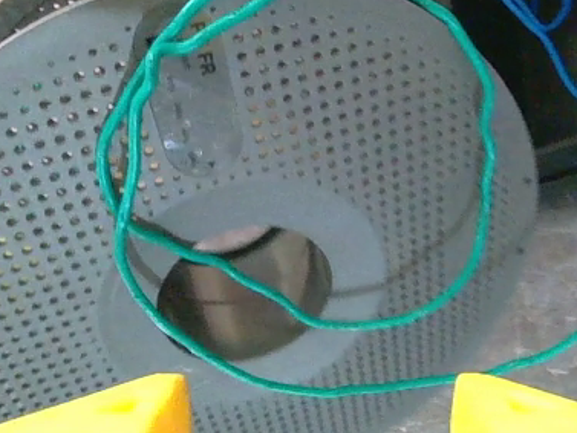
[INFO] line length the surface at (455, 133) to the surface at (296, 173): 4.8 cm.
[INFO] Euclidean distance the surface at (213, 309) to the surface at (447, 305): 8.2 cm.
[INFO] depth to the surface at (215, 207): 16.5 cm.
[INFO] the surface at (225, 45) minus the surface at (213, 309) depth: -5.9 cm.
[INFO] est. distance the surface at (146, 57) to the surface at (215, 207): 4.6 cm.
